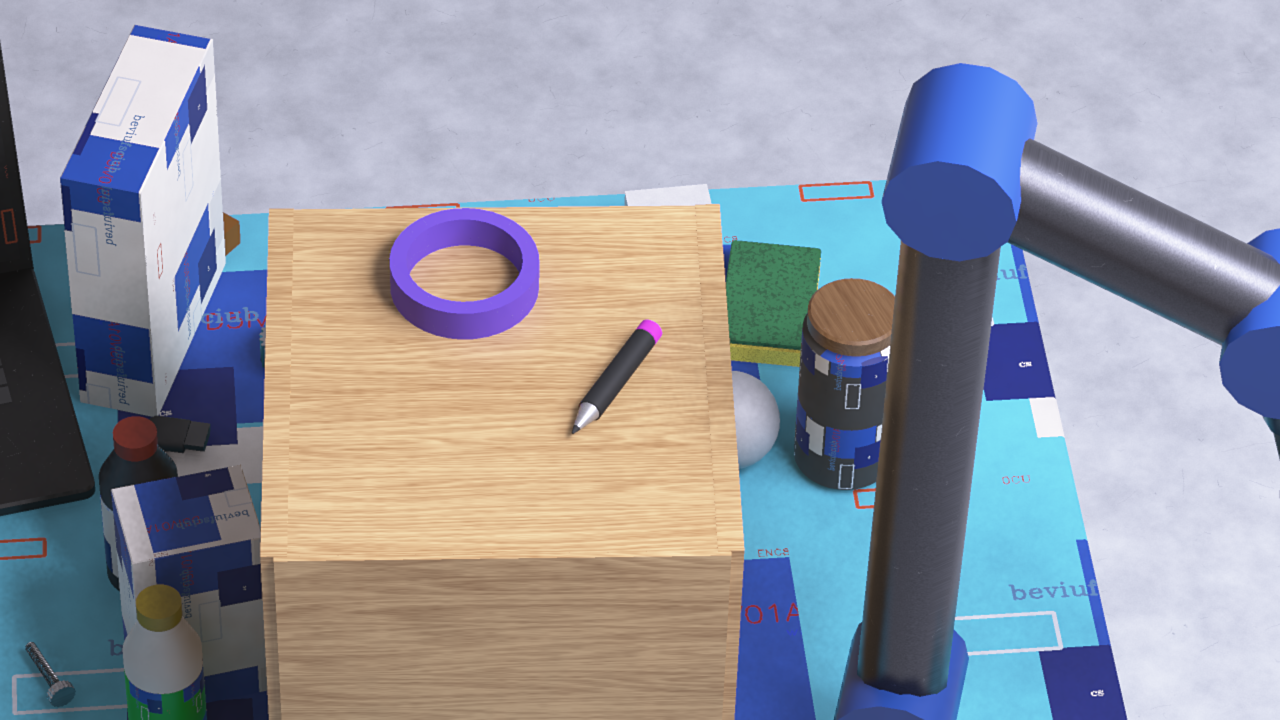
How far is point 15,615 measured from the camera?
3.245m

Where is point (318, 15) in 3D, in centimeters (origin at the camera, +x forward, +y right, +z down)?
(458.0, -31.6, -33.9)

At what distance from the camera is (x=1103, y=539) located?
412.5 cm

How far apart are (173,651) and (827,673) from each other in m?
0.467

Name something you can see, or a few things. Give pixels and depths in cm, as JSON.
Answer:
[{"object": "bolt", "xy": [57, 687], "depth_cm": 317.6}, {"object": "plug", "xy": [181, 434], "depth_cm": 335.2}]

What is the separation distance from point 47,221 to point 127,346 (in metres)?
1.065

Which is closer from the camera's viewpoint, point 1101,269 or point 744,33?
point 1101,269

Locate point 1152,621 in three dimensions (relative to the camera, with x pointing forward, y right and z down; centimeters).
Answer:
(406.0, 44.7, 22.8)

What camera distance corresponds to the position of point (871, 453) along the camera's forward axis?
10.879 ft

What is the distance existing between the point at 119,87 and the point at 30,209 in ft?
3.659

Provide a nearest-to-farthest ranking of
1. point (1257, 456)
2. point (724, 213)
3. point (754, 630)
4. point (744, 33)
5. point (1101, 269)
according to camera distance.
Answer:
point (1101, 269) < point (754, 630) < point (724, 213) < point (1257, 456) < point (744, 33)

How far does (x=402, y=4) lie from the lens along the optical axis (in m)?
4.594

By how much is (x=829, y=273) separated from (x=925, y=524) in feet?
1.984

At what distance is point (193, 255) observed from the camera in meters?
3.390

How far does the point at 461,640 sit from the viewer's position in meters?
2.939

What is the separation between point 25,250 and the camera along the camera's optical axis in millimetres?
3458

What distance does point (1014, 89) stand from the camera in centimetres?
273.1

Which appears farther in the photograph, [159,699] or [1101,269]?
[159,699]
